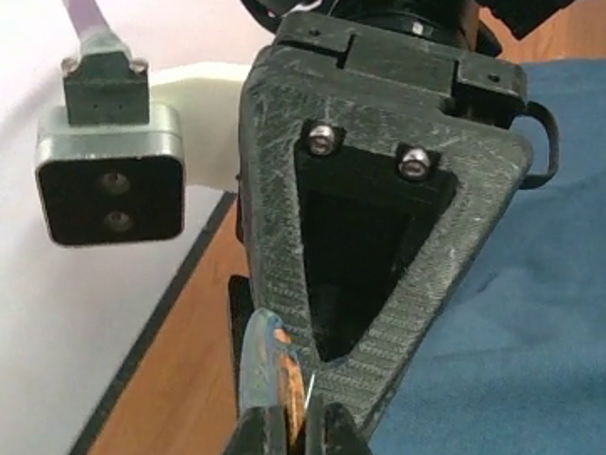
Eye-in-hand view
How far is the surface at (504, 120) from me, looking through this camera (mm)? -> 160 mm.
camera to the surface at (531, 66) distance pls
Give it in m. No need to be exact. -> 0.43 m.
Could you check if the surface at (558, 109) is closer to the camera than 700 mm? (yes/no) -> Yes.
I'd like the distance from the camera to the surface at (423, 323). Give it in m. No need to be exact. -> 0.13 m.
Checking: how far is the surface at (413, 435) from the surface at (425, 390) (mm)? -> 21 mm.
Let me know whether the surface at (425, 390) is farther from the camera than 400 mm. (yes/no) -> No.
